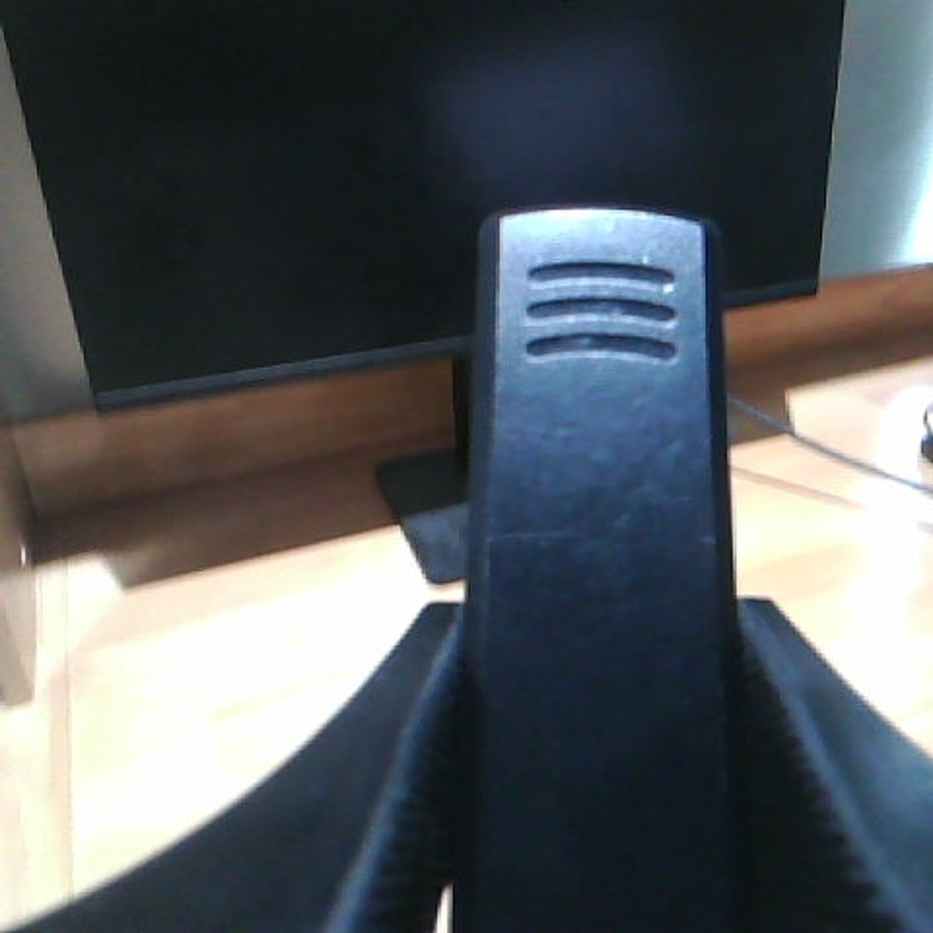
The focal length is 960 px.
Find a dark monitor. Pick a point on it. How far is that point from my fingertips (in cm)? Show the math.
Where the fingertips would meet: at (599, 665), depth ≈ 12.0 cm
Dark monitor: at (275, 175), depth ≈ 58.1 cm
Forward = object depth − fingertip depth = 58.1 − 12.0 = 46.1 cm
Right of the fingertips ≈ -19.4 cm
Down from the fingertips ≈ -18.1 cm
Total distance = √(forward² + right² + down²) = √(46.1² + (-19.4)² + (-18.1)²) = 53.2 cm
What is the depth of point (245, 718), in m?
0.56
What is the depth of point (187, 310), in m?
0.59
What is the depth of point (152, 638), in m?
0.62
